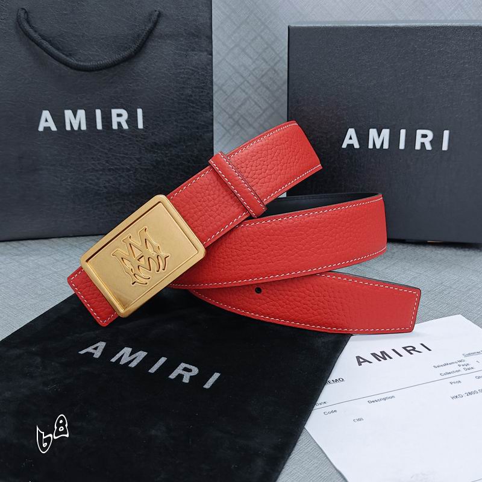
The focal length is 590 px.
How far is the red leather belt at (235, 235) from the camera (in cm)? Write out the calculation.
Opposite edges: (67, 278), (419, 290)
Physical size: about 22.7 cm
Size in the image = sqrt((419 - 67)^2 + (290 - 278)^2) = 352 px
Depth = focal length * physical size / size in the image = 590 * 22.7 / 352 = 38.0 cm
